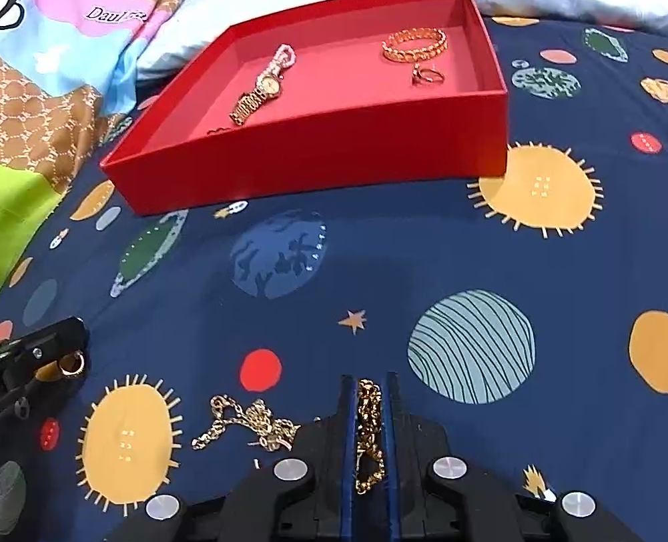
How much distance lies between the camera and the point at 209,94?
1.138ft

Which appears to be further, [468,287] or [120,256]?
[120,256]

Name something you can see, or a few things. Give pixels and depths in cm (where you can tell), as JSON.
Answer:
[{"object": "gold bracelet", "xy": [413, 43]}, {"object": "small gold hoop earring", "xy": [70, 365]}, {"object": "dark blue planet blanket", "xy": [568, 273], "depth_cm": 15.6}, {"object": "ring", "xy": [428, 75]}, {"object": "gold chain necklace", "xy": [368, 426]}, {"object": "watch", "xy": [261, 89], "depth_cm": 31.2}]

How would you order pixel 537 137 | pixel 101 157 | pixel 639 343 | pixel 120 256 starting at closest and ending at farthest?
pixel 639 343, pixel 537 137, pixel 120 256, pixel 101 157

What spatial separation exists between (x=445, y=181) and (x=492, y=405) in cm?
11.9

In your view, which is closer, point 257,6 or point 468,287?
point 468,287

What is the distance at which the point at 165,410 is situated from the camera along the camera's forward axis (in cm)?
17.2

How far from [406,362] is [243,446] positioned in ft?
0.240

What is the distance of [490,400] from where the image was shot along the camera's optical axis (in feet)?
0.445

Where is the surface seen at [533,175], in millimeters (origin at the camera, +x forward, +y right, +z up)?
(194, 103, 51)

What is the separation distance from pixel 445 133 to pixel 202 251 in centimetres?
14.4

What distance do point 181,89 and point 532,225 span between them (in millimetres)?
291

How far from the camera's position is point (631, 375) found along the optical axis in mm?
122

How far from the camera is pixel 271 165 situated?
0.217 metres

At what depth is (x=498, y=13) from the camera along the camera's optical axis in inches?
13.07

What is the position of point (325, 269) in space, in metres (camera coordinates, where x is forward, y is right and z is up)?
(0.191, -0.004, 0.001)

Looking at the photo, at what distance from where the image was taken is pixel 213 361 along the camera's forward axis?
181 mm

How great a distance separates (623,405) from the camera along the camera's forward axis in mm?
117
